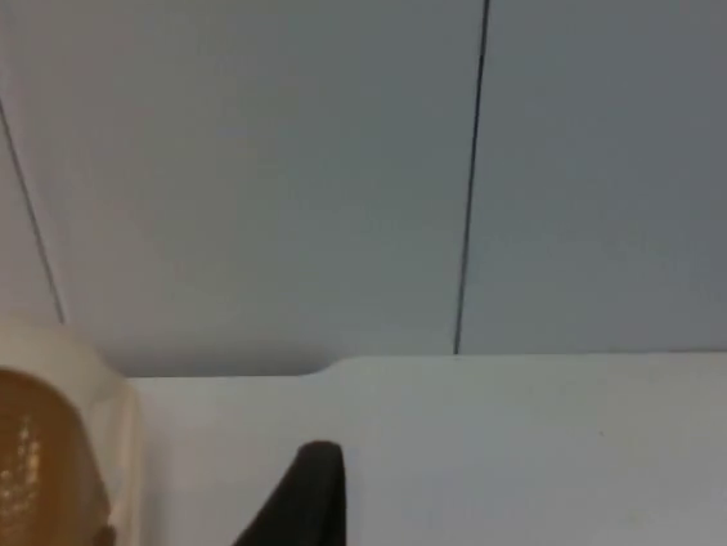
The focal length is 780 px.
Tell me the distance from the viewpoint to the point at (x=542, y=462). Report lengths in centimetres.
~69.3 cm.
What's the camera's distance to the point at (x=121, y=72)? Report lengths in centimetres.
~63.6 cm.
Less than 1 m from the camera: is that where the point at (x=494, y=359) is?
Yes.
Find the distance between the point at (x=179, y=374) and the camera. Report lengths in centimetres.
~83.9 cm.
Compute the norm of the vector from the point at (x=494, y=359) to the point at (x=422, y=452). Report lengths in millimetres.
~148 mm.
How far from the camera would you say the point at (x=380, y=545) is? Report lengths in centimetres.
~62.8 cm.
